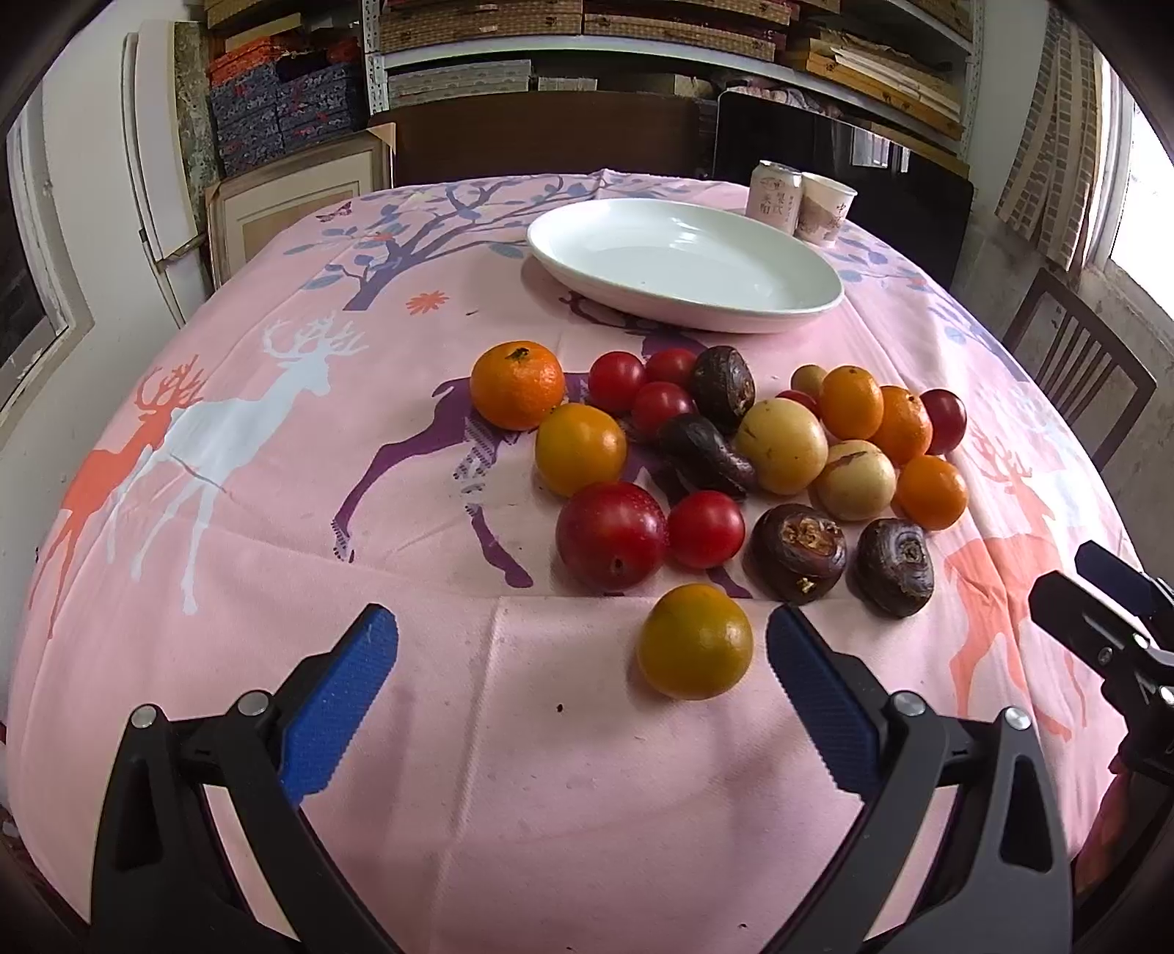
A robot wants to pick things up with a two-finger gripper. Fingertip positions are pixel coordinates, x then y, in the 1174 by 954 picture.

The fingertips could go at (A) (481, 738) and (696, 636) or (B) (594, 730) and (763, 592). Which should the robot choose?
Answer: B

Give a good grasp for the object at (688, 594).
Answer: [[619, 605], [754, 704]]

